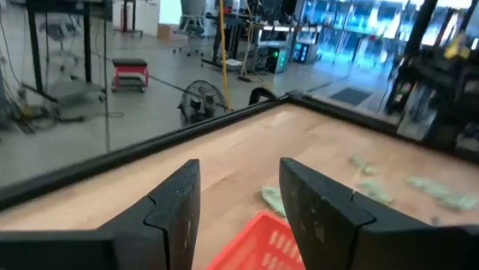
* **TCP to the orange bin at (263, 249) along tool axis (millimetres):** 108
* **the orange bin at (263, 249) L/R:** right
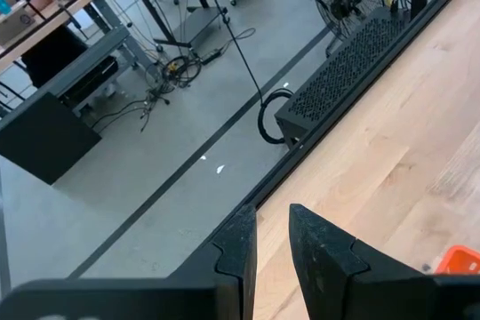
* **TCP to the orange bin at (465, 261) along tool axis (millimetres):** 112
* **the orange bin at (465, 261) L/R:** right
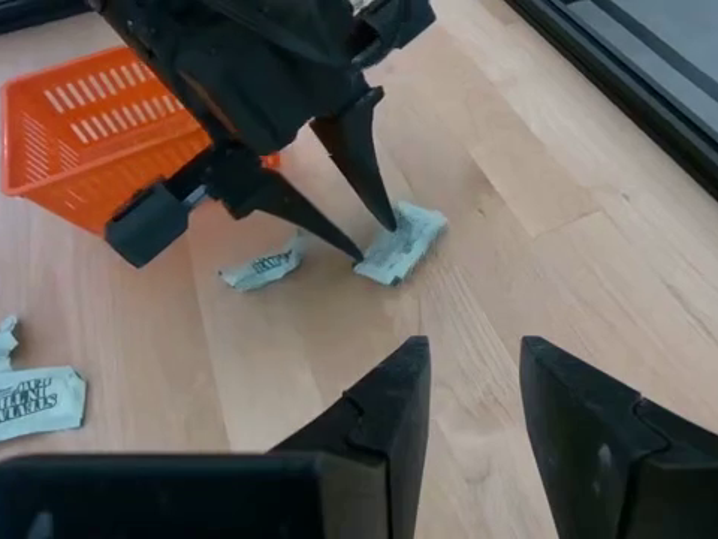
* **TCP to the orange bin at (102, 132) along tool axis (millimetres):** 257
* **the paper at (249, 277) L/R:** left
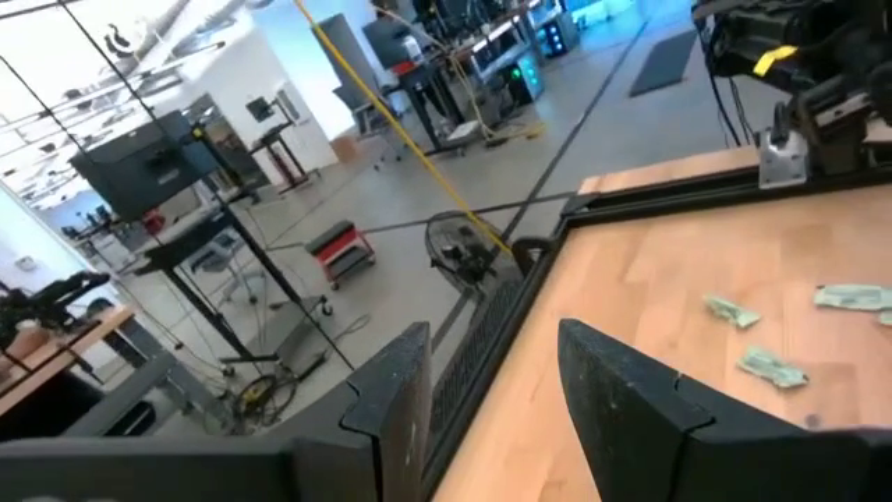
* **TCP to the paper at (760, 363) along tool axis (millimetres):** 264
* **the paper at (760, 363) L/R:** right
